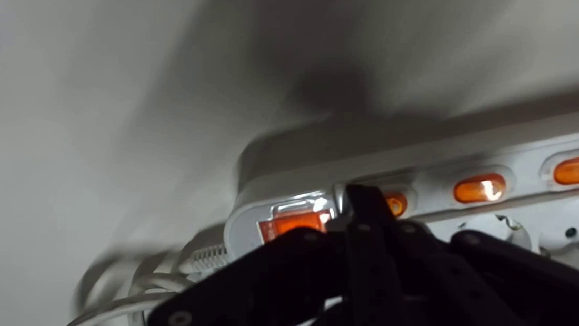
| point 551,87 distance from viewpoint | 19 cm. |
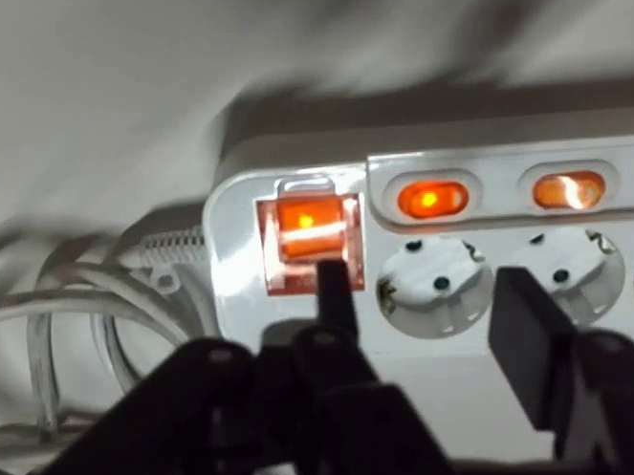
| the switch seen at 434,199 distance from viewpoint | 22 cm. |
